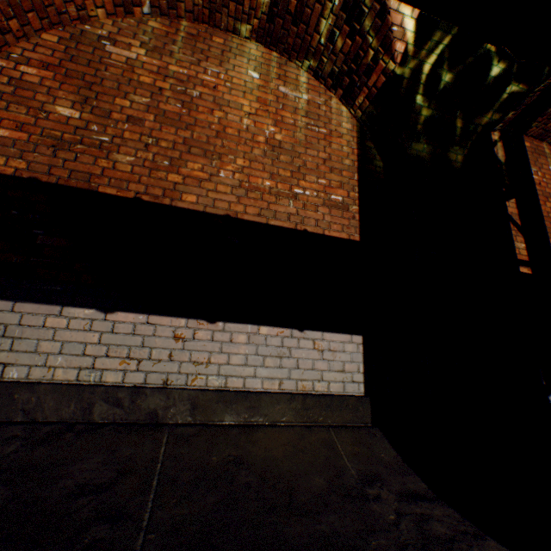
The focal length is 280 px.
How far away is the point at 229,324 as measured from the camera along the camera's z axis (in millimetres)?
2453

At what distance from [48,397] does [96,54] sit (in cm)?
327

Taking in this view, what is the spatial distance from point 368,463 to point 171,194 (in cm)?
278

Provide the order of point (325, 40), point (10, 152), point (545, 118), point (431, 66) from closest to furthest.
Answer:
point (10, 152) → point (431, 66) → point (325, 40) → point (545, 118)

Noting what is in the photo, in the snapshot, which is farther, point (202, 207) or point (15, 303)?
point (202, 207)

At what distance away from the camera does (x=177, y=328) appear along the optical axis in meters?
2.33

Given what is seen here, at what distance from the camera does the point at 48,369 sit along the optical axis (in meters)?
2.02

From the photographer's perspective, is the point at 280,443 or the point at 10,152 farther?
the point at 10,152

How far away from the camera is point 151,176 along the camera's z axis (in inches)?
104

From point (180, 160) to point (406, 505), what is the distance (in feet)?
10.7

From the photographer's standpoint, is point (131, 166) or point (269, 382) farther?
point (131, 166)

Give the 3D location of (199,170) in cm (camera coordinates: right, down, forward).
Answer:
(-77, -106, 279)

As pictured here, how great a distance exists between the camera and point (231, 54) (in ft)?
10.9

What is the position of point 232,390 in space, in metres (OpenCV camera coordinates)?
(-0.36, 0.94, 2.26)

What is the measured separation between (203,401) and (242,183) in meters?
2.09

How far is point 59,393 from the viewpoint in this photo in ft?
6.29

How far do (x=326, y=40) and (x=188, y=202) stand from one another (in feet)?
8.29

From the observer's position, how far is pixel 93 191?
8.05 ft

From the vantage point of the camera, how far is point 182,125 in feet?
9.45

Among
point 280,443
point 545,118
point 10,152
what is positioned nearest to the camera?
point 280,443

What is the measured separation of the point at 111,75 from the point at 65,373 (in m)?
2.88

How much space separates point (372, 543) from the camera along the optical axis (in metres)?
1.33

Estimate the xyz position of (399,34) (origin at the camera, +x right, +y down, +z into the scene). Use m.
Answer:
(1.26, -2.43, 2.78)
